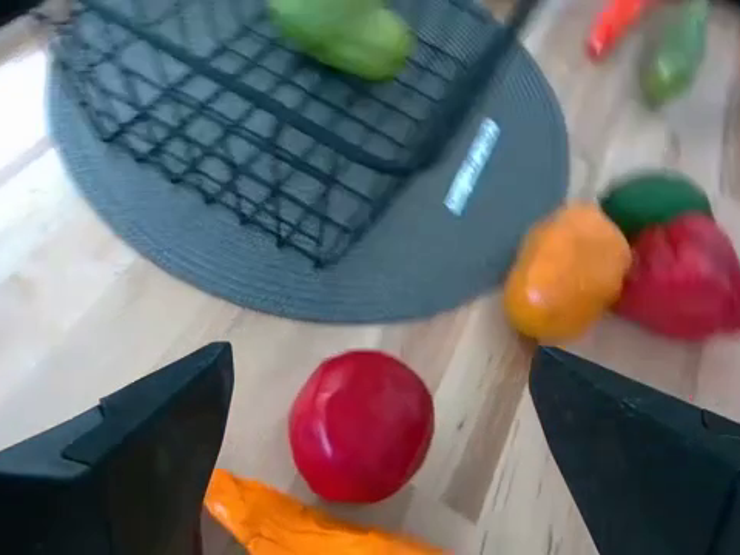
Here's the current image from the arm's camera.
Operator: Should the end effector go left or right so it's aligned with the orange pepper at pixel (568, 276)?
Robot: right
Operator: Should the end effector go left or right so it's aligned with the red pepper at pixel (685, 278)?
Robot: right
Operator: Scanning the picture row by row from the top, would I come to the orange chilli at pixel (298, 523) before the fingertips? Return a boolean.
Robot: false
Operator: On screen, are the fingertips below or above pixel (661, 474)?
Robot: above
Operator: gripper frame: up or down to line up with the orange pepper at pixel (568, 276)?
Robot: down
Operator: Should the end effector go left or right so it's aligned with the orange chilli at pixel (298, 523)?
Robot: left
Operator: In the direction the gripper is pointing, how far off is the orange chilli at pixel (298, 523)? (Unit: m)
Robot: around 0.063 metres
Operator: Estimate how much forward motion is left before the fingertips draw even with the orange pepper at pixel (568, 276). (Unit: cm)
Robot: around 14.9 centimetres
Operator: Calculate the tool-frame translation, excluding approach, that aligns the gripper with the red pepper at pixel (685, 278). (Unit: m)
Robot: right: 0.177 metres and down: 0.036 metres
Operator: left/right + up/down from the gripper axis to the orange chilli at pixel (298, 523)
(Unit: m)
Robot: left: 0.031 metres and down: 0.109 metres
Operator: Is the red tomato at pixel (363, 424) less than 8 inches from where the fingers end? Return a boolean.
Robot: true
